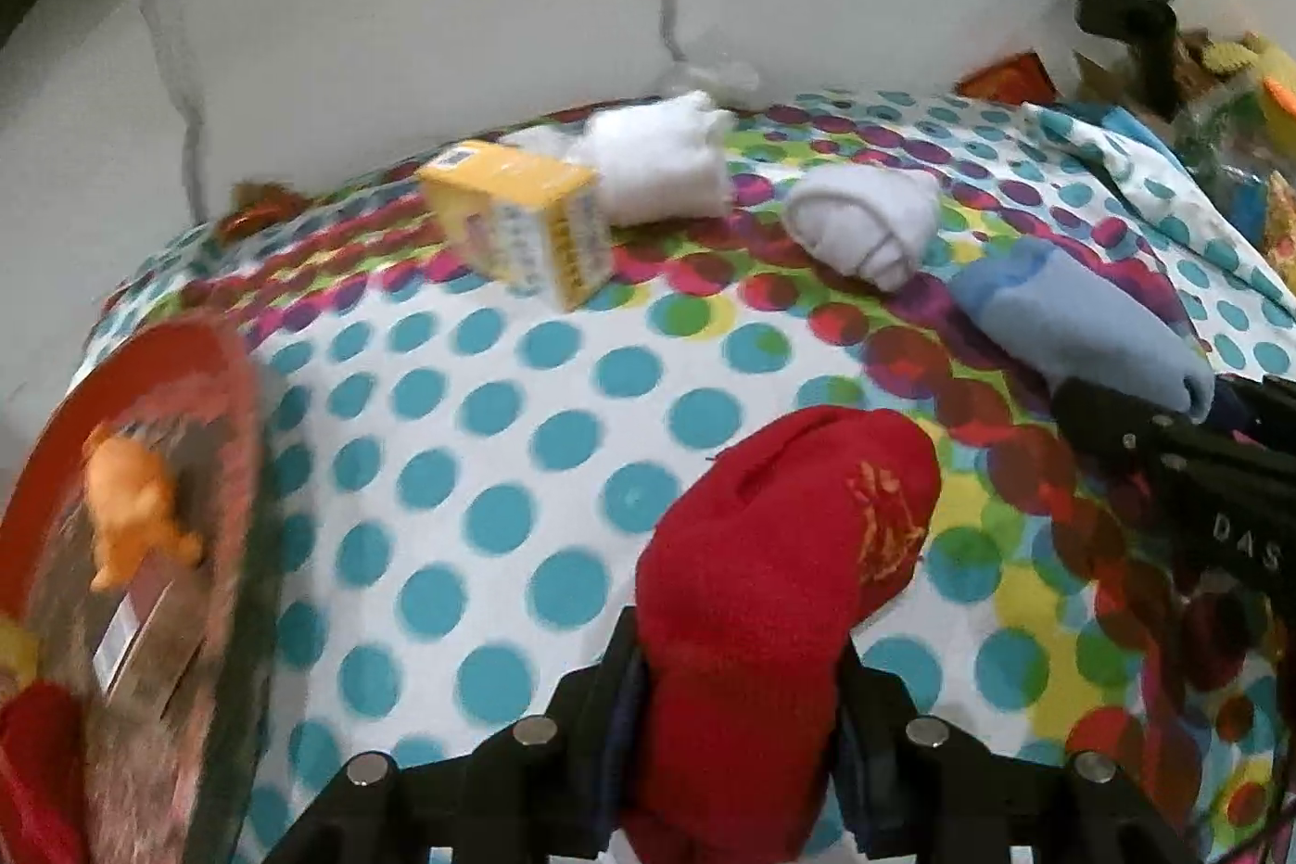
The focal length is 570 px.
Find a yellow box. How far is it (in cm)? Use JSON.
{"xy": [525, 222], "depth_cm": 17.6}
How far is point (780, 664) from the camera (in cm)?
8.7
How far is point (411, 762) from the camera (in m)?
0.125
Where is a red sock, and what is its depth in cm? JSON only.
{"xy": [803, 531], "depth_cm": 9.9}
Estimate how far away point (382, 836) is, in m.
0.051
